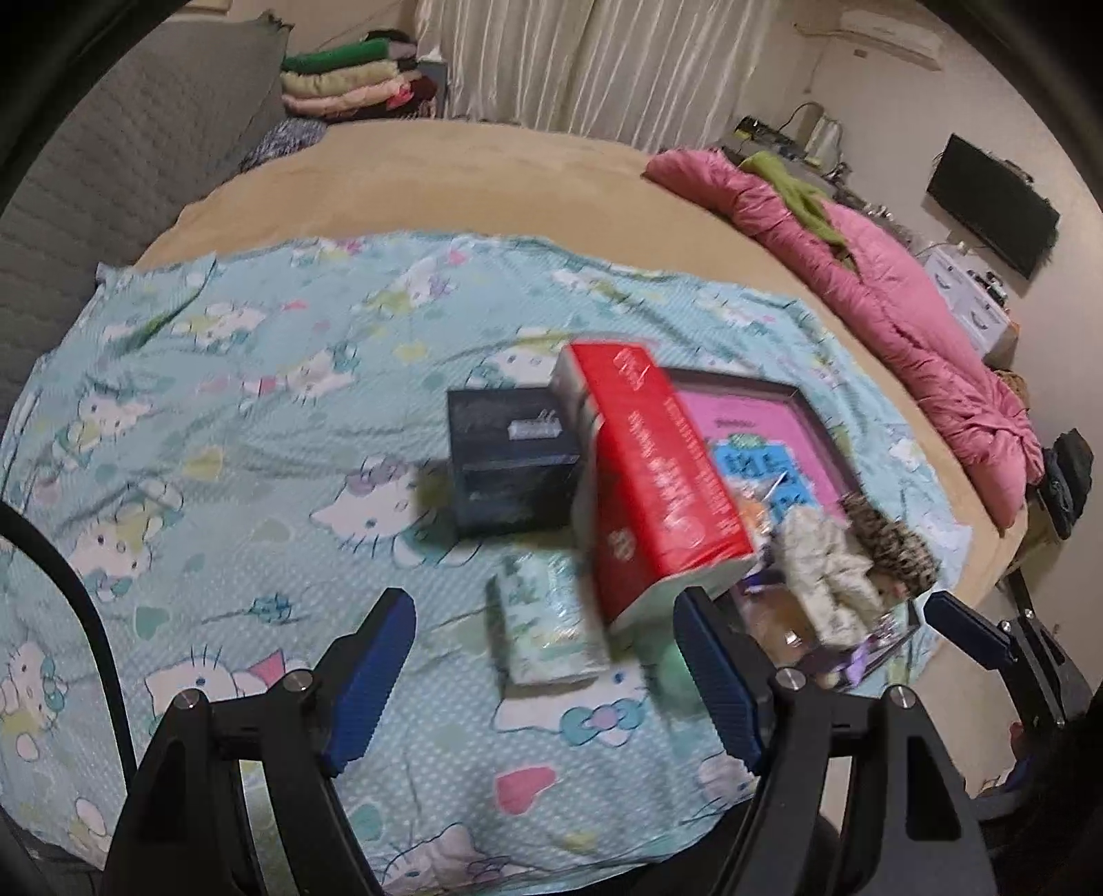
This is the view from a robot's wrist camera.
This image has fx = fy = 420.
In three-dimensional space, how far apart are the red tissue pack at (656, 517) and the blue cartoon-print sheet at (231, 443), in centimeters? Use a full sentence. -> Measured in 3D, the distance from the red tissue pack at (656, 517) to the blue cartoon-print sheet at (231, 443) is 32 cm.
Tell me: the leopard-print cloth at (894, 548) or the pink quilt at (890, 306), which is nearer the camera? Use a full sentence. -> Checking the leopard-print cloth at (894, 548) against the pink quilt at (890, 306), the one with less depth is the leopard-print cloth.
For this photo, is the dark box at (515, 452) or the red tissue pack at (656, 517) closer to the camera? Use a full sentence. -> Of the dark box at (515, 452) and the red tissue pack at (656, 517), the shallower in depth is the red tissue pack.
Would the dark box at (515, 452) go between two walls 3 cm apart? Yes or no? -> no
